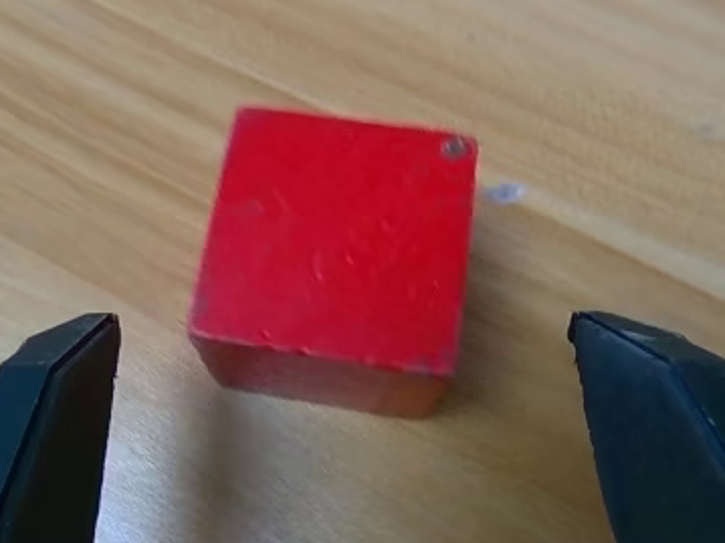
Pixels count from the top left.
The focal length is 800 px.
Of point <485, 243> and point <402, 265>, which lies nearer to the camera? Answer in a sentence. Point <402, 265> is closer to the camera.
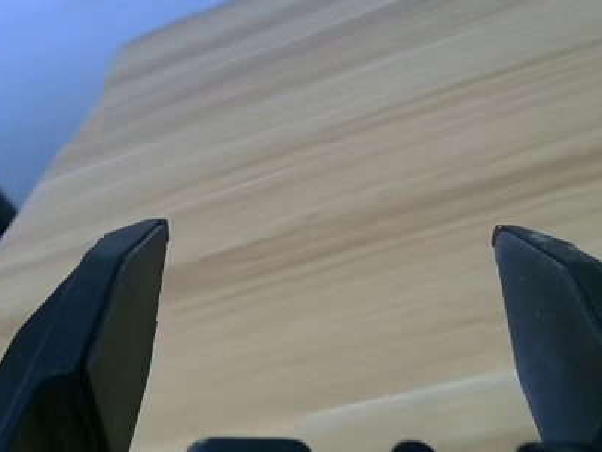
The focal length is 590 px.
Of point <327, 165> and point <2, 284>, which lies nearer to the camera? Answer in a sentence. Point <327, 165> is closer to the camera.
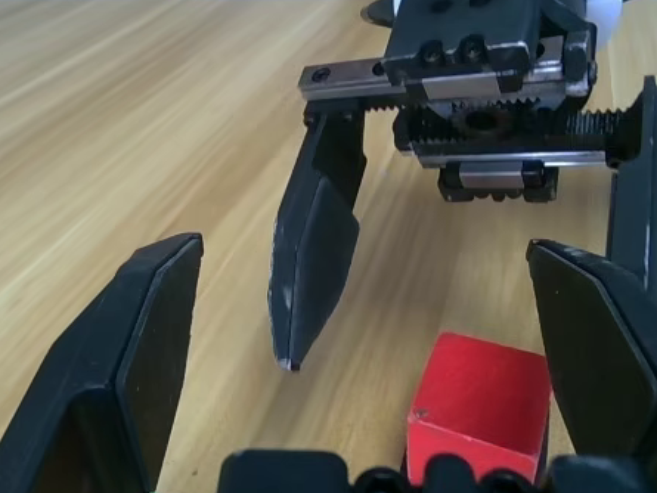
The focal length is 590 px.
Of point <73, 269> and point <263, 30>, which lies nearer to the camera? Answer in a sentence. Point <73, 269> is closer to the camera.
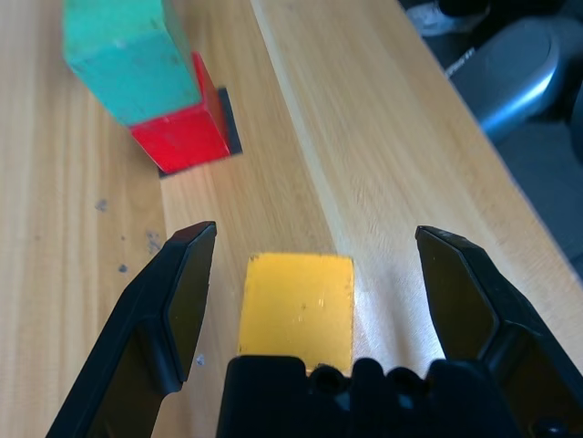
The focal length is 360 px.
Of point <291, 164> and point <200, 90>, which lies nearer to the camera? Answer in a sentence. Point <200, 90> is closer to the camera.
